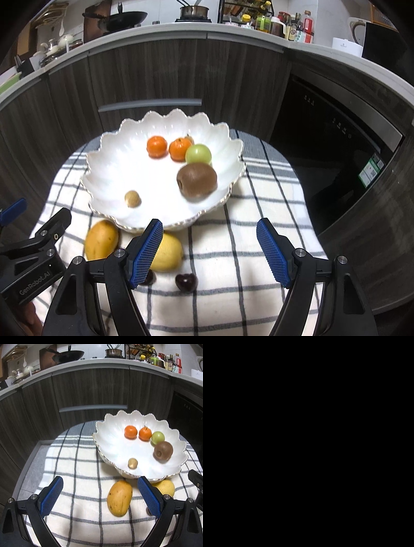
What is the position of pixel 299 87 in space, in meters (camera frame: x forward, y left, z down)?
(0.513, -0.375, -0.378)

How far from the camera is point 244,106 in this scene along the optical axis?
742 millimetres

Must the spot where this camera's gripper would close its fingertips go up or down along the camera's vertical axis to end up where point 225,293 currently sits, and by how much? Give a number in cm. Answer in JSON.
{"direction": "down", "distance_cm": 11.5}

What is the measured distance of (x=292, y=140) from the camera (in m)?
0.631

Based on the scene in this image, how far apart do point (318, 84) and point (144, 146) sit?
1.948 feet

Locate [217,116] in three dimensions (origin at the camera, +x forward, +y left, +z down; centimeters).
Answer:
(77.9, -4.3, -31.7)

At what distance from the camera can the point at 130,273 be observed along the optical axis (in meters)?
0.062

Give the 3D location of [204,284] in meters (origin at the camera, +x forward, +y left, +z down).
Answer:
(0.176, 0.006, 0.141)

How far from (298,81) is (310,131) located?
234 mm

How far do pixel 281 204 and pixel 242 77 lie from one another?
0.623 meters

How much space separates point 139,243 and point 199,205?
16.7 centimetres

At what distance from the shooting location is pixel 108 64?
0.497m

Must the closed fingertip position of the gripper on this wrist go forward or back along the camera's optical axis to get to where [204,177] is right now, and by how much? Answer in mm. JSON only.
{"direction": "forward", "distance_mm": 107}

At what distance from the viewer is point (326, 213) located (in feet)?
1.370

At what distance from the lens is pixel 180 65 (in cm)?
57.1

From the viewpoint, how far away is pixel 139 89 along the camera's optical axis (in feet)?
2.068

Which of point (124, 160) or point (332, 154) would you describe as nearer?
point (124, 160)

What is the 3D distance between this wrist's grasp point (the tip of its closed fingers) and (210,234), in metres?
0.110

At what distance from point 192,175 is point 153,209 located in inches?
3.26

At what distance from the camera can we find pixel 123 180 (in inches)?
10.79

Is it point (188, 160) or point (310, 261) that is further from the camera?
point (188, 160)

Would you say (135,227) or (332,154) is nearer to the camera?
(135,227)

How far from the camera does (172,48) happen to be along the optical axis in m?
0.501

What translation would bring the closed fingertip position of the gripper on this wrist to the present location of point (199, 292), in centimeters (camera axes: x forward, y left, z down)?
(3.8, 1.4, 11.2)

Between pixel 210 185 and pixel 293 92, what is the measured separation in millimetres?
623

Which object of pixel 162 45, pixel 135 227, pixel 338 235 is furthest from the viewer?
pixel 162 45

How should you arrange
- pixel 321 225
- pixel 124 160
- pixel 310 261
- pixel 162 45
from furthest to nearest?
pixel 162 45 → pixel 321 225 → pixel 124 160 → pixel 310 261
